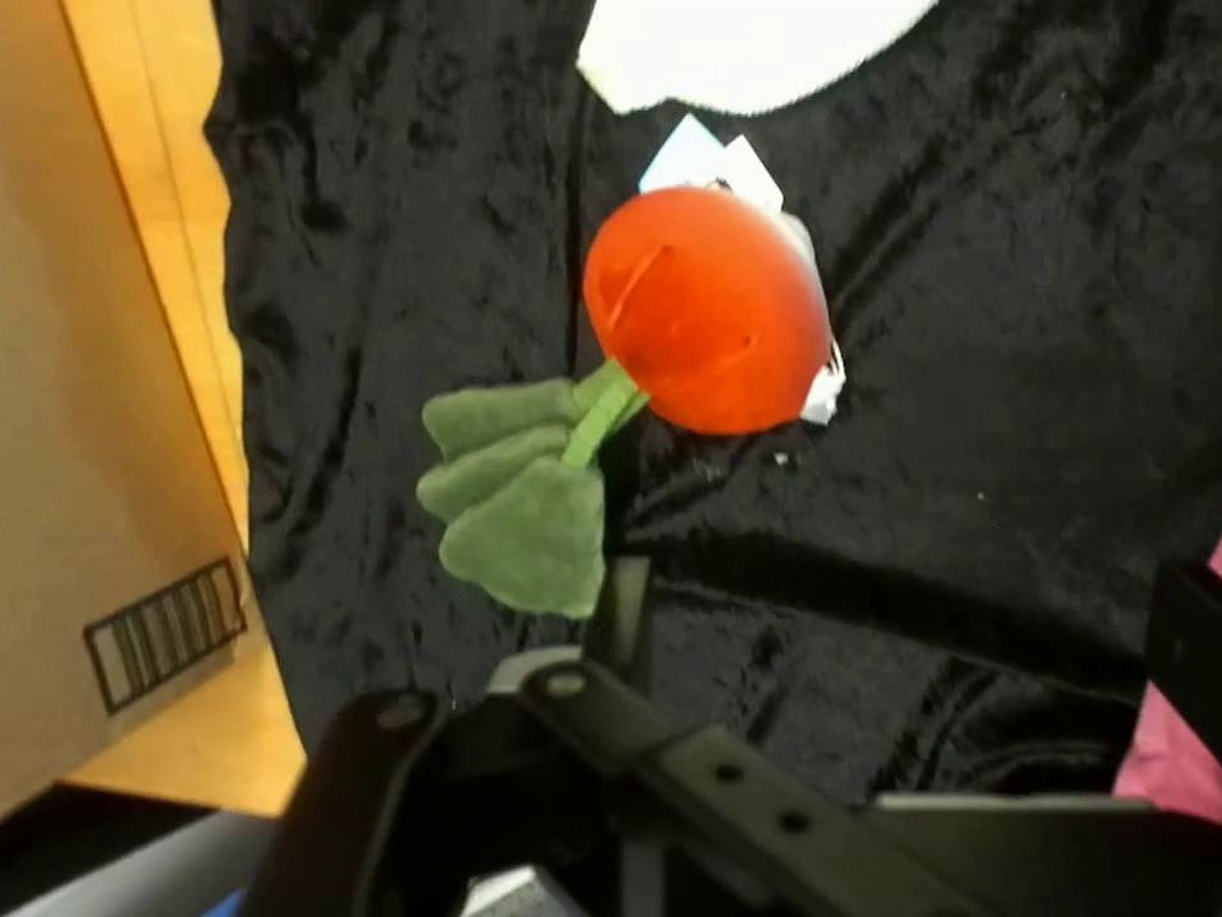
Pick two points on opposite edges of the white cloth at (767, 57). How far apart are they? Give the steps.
Actual span ≈ 10.1 cm
Edges: (579, 57), (871, 57)
Apparent span = 871 - 579 = 292 px
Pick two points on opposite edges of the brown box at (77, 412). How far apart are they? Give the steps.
Actual span ≈ 28.7 cm
Edges: (77, 65), (77, 764)
Apparent span = 764 - 65 = 699 px
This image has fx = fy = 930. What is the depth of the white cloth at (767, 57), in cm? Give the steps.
Depth = focal length · actual span / apparent span = 930 · 10.1 / 292 = 32.2 cm
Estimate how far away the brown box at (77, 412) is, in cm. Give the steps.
Depth = focal length · actual span / apparent span = 930 · 28.7 / 699 = 38.2 cm
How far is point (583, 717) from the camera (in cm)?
10.8
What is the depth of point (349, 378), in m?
0.400
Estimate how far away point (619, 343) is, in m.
0.296
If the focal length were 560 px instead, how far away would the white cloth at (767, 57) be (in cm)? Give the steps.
Depth = focal length · actual span / apparent span = 560 · 10.1 / 292 = 19.4 cm
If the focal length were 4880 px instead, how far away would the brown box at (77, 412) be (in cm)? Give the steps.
Depth = focal length · actual span / apparent span = 4880 · 28.7 / 699 = 200.4 cm
